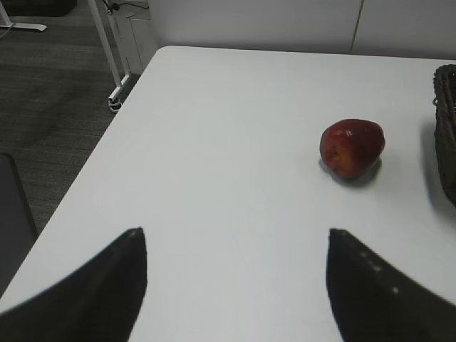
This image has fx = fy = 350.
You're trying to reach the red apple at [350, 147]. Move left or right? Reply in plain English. Relative to the gripper, the red apple at [350, 147] is on the right.
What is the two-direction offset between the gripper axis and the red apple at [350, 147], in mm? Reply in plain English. To center the red apple at [350, 147] on the tool axis, the gripper moves 143 mm to the right and 61 mm down.
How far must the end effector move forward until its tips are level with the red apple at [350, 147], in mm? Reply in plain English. Counting only the direction the gripper points, the red apple at [350, 147] is ahead of the jaw tips by 304 mm.
